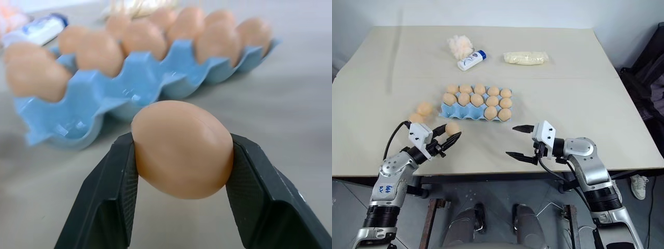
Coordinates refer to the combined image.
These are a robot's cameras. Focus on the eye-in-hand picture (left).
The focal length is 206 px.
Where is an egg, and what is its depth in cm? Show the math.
Position in the image: (182, 148)
Opposite edges: (135, 150), (233, 150)
Size in the image = 233 - 135 = 98 px
Physical size ≈ 3.9 cm
Depth = focal length · physical size / size in the image = 206 · 3.9 / 98 = 8.2 cm
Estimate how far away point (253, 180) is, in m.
0.065
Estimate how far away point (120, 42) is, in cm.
19.8
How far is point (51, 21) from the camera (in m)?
0.359
